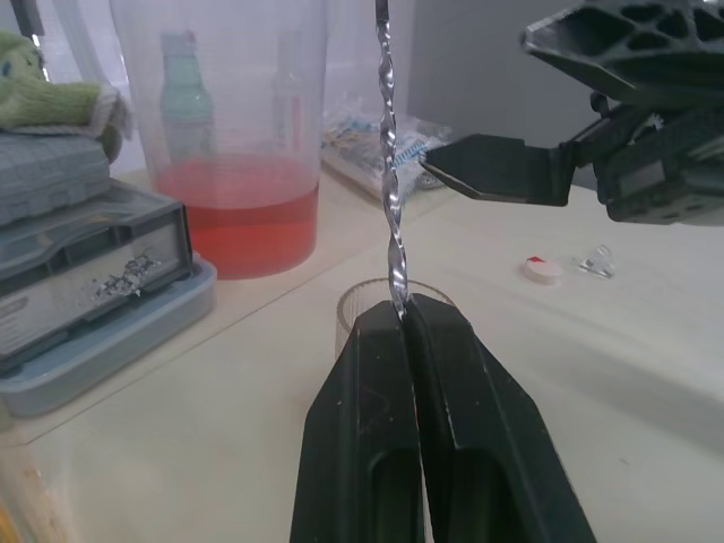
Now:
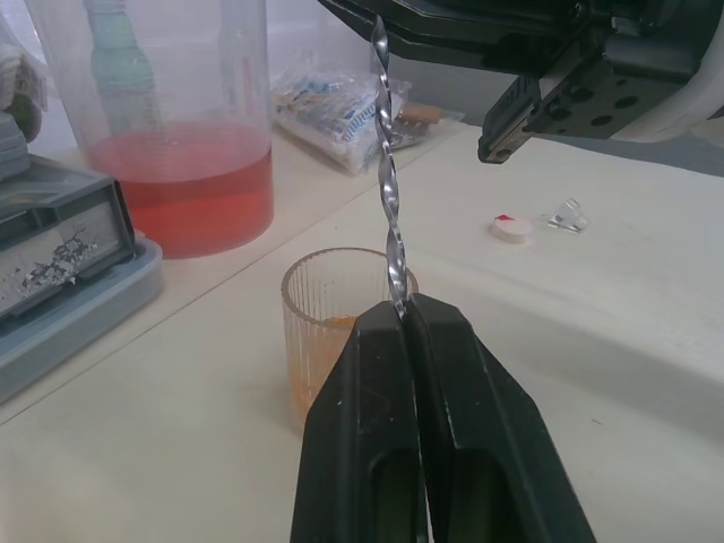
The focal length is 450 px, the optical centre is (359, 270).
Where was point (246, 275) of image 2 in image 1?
[289, 299]
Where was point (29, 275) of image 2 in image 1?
[103, 285]
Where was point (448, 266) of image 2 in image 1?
[481, 302]
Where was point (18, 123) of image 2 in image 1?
[105, 151]
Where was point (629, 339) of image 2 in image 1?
[658, 384]
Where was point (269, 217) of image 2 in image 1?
[312, 246]
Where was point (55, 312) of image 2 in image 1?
[122, 321]
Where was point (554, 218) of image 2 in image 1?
[585, 263]
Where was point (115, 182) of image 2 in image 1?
[183, 206]
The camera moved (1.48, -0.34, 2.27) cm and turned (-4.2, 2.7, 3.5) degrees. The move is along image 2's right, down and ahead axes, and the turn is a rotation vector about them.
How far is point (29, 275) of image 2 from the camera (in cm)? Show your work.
Same point in image 1: (103, 285)
Lens distortion: small
Corrected for the turn = (103, 285) rotated by (4.2, -2.7, -3.5) degrees = (75, 269)
Shift in x = 75 - 29 = 46 px
Pixels from centre = 75 - 359 = -284 px
Depth = (focal length * move right - pixels from centre * move ahead) / shift = (450 * 1.48 - (-284) * 2.27) / 46 = (666 - (-644.68)) / 46 = 1310.68 / 46 = 28.5 cm
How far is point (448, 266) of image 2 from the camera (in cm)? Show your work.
Same point in image 1: (481, 302)
Lens distortion: small
Corrected for the turn = (481, 302) rotated by (4.2, -2.7, -3.5) degrees = (459, 262)
Shift in x = 459 - 448 = 11 px
Pixels from centre = 459 - 359 = 100 px
Depth = (focal length * move right - pixels from centre * move ahead) / shift = (450 * 1.48 - 100 * 2.27) / 11 = (666 - 227) / 11 = 439 / 11 = 39.9 cm
